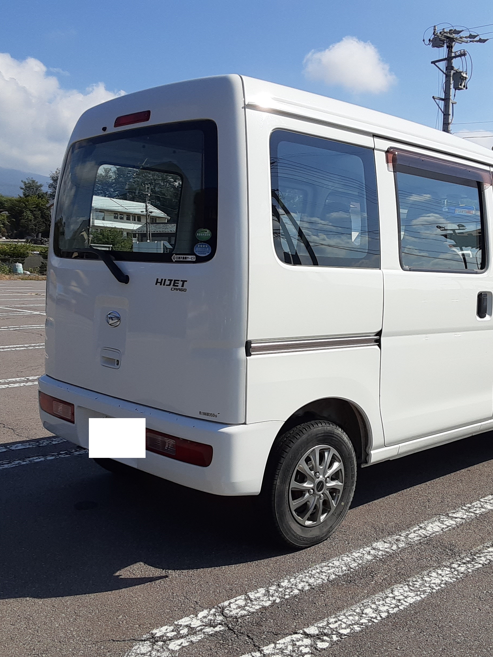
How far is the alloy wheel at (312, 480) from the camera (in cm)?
277.5
